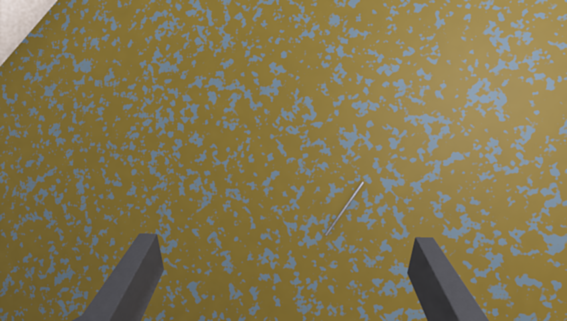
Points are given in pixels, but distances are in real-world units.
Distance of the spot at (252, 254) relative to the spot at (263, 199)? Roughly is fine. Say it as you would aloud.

seven centimetres

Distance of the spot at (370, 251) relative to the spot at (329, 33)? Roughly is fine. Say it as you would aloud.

twenty-seven centimetres

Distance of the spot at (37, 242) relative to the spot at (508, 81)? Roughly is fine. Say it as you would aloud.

sixty-five centimetres

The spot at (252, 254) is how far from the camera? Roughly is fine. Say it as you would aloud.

forty-two centimetres

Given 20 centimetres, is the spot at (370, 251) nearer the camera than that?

no

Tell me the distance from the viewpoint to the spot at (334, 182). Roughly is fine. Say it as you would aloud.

forty-one centimetres

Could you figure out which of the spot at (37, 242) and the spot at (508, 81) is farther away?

the spot at (37, 242)

